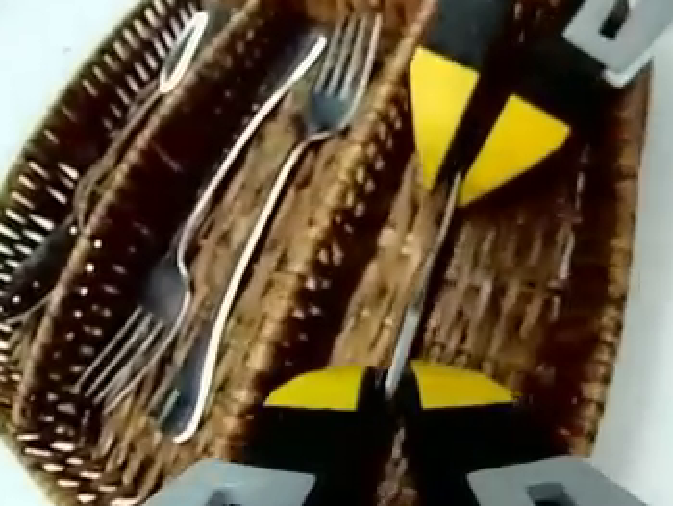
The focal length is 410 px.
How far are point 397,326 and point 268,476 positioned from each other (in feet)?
0.275

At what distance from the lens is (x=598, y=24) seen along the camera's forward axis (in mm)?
81

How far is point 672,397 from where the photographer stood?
112mm

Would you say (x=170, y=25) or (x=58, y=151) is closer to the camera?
(x=58, y=151)

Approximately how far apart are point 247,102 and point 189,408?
139mm

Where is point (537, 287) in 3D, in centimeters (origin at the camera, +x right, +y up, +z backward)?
(7.2, -1.4, -13.5)

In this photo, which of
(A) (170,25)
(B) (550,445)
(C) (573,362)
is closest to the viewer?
(B) (550,445)

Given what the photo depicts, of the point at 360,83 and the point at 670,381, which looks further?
the point at 360,83

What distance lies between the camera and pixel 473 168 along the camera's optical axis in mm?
124

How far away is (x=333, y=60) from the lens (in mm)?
181

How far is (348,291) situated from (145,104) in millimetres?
158

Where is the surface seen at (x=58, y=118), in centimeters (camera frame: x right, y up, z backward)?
(-14.7, 6.3, -16.9)

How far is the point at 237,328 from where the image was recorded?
152 millimetres

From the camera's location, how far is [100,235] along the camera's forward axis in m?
0.137

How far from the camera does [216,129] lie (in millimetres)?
173

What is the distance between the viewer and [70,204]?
0.633 ft

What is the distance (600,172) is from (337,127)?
0.109 metres

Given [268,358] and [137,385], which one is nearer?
[268,358]

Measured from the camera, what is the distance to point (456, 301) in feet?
0.459

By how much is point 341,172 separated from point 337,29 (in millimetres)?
111

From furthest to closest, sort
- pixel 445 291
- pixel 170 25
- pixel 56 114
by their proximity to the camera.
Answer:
pixel 170 25 → pixel 56 114 → pixel 445 291

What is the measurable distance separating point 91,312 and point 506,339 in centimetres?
15.6

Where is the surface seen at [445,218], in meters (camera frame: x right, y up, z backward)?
(0.039, 0.012, -0.144)
